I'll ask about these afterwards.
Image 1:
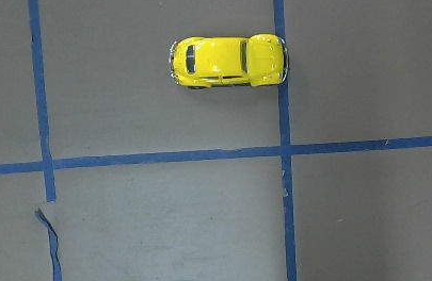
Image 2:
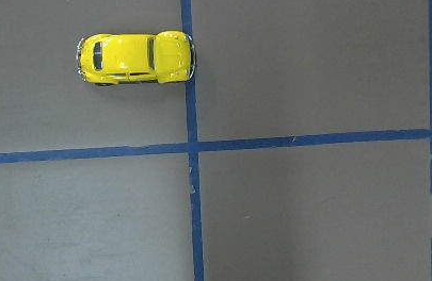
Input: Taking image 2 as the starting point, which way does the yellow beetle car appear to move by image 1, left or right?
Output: right
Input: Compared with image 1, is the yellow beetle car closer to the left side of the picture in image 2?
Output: yes
